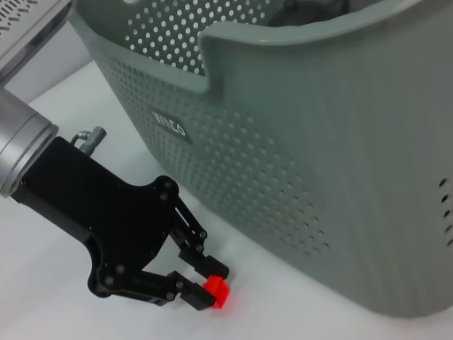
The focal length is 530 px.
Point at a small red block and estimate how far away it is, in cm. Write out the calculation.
Pixel: (215, 289)
Edge pixels: (210, 275), (224, 305)
Size in the image = sqrt((224 - 210)^2 + (305 - 275)^2) = 33 px
Physical size ≈ 2.1 cm
Distance from the camera = focal length * physical size / size in the image = 530 * 2.1 / 33 = 33.7 cm
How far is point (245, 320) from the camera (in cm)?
34.5
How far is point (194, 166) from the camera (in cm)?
37.2
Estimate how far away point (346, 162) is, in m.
0.220
